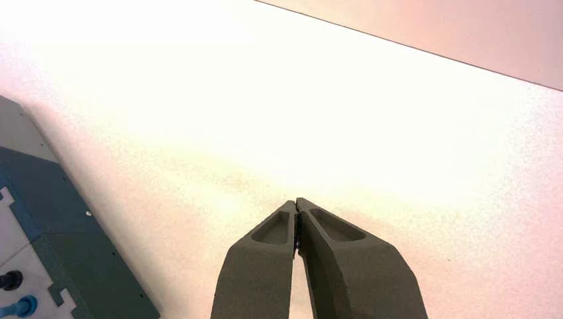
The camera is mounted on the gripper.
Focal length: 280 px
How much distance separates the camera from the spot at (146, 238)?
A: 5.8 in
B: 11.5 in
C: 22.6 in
B
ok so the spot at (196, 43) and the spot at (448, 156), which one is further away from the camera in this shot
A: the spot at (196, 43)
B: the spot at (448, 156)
A
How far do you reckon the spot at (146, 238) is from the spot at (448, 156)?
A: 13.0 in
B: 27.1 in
A
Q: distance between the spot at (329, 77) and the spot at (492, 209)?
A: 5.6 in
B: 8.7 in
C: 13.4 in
B
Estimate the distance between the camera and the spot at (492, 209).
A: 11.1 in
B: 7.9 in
A
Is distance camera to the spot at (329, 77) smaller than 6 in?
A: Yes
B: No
B
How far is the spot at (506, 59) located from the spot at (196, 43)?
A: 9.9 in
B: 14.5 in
B
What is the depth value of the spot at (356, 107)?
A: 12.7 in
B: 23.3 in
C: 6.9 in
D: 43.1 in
A
